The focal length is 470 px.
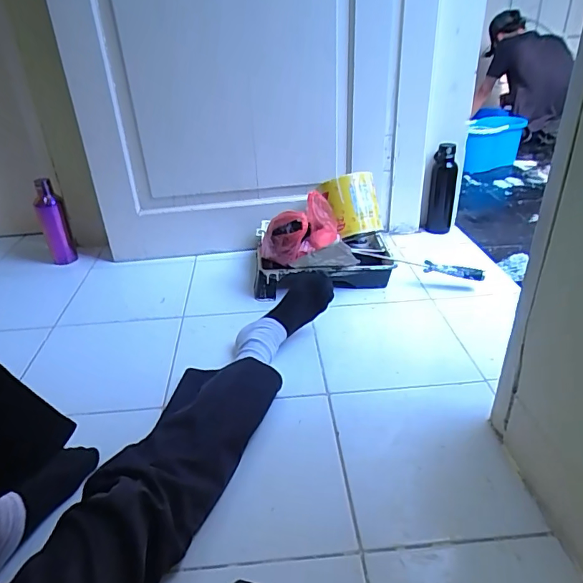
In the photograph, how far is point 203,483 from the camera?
0.623m

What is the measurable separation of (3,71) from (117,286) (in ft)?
1.983

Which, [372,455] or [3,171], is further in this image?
[3,171]

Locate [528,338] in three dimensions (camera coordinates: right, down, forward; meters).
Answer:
(0.341, 0.067, 0.675)

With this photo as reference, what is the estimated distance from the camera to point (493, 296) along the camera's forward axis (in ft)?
3.734

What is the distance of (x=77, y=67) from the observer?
1.140m

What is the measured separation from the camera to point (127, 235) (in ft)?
4.395

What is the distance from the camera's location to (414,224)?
147.3cm

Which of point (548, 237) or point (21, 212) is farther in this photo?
point (21, 212)

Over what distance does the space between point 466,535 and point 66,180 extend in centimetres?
128.7

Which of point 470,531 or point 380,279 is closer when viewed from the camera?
point 470,531

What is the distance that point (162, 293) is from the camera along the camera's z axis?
1226mm

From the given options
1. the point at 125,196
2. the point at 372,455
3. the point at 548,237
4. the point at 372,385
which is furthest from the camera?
the point at 125,196

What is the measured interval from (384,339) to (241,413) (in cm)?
37.5

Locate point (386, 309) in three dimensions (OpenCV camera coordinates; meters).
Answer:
(0.225, 0.043, 1.116)

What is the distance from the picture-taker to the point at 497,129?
205.6cm

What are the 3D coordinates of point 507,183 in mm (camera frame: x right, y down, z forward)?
(912, -455, 1986)

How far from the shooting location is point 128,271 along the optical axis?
1.305 metres

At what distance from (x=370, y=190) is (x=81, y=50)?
2.554 feet

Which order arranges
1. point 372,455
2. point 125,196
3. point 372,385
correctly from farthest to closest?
1. point 125,196
2. point 372,385
3. point 372,455

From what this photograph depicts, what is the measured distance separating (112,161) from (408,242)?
2.957 ft

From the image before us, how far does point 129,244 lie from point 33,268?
30.4 cm

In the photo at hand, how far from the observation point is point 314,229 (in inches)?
43.06
